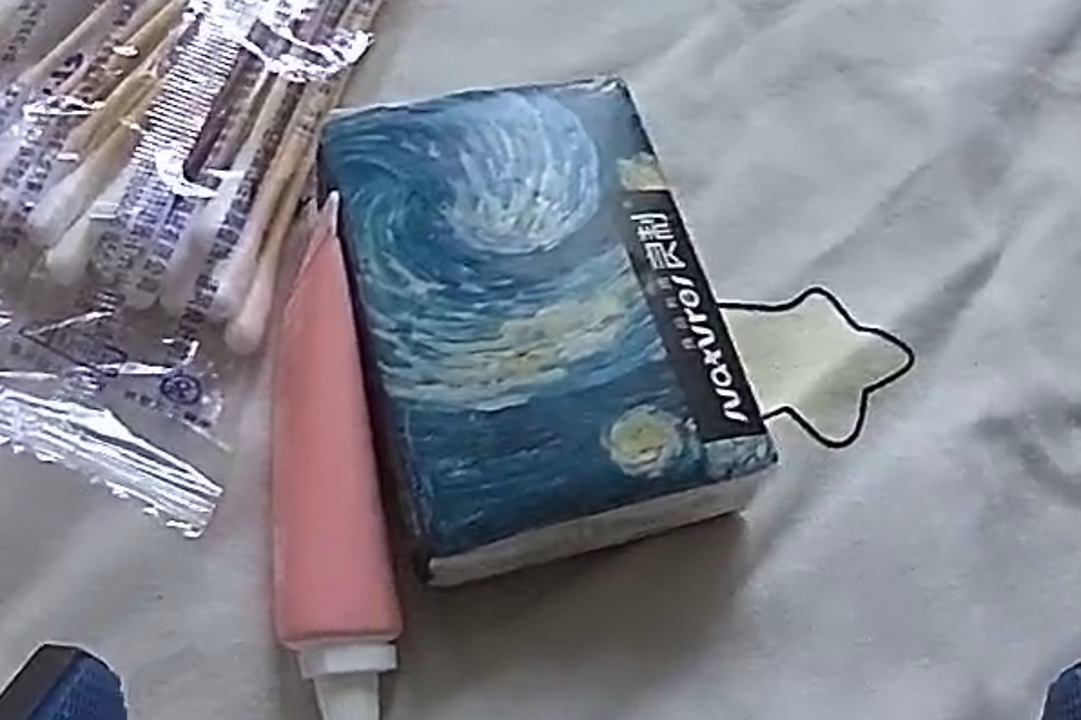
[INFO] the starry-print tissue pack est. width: 4 centimeters
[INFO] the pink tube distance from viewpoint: 13 centimeters
